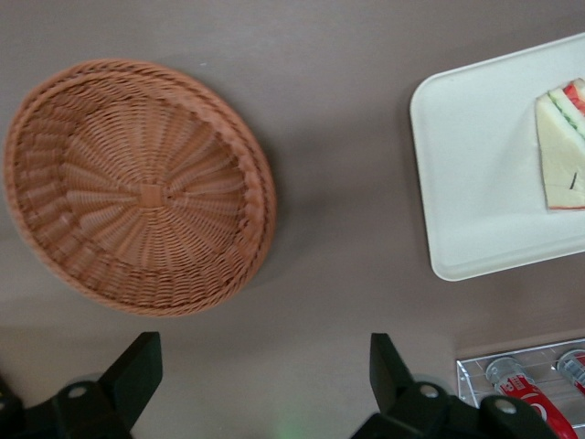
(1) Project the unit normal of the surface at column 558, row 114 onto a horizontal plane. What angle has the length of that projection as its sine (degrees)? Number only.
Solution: 25
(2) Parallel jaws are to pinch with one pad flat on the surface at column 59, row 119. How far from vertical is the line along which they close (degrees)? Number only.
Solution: 60
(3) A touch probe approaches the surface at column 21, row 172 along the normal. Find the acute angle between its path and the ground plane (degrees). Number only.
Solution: 29
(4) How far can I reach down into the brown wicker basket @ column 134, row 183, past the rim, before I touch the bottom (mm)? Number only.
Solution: 47
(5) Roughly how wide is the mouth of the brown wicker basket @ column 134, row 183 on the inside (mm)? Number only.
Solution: 272
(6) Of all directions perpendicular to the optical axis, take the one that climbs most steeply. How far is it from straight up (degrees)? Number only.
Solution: 68
